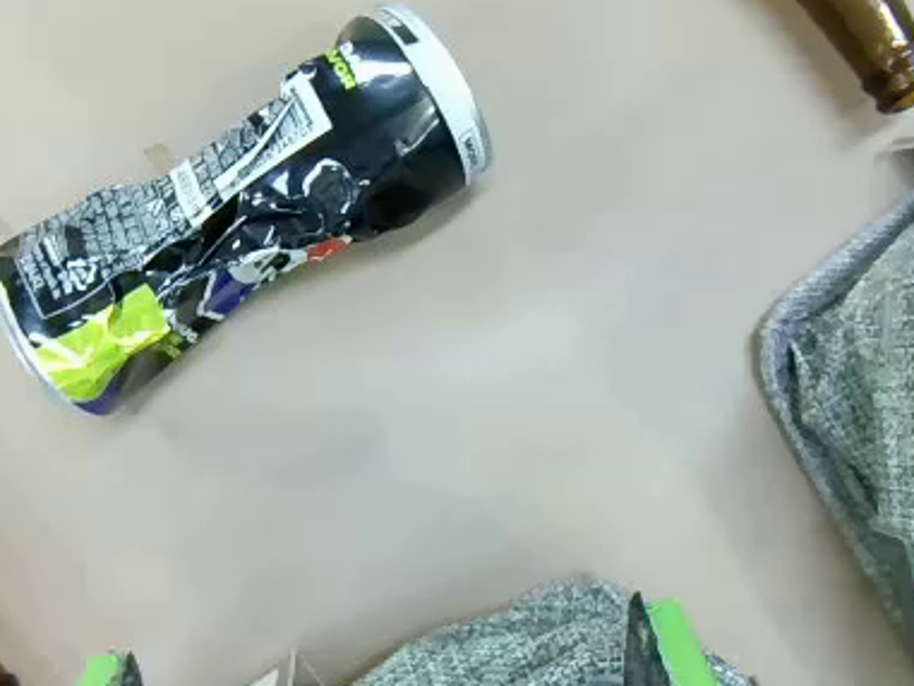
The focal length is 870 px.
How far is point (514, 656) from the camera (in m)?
0.181
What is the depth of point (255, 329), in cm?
25.4
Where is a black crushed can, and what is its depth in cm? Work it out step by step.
Position in the image: (238, 212)
Edge pixels: (16, 354), (459, 72)
Size in the image = sqrt((459 - 16)**2 + (354 - 72)**2) = 525 px
Actual size ~ 13.1 cm
Depth = focal length * actual size / size in the image = 870 * 13.1 / 525 = 21.7 cm
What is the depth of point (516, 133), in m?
0.249
